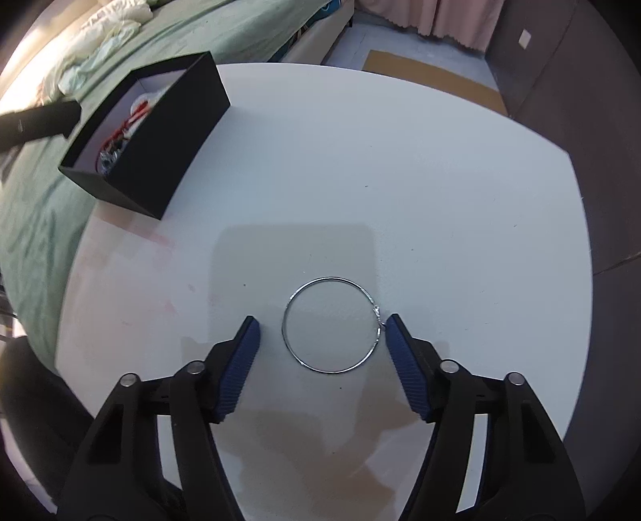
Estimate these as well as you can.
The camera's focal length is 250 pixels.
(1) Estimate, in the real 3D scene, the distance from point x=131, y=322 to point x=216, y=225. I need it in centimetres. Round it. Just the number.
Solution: 9
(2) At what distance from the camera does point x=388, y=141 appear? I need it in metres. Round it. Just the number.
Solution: 0.15
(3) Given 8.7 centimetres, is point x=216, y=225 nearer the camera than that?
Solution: no
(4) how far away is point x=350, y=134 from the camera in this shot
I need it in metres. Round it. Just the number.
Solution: 0.16
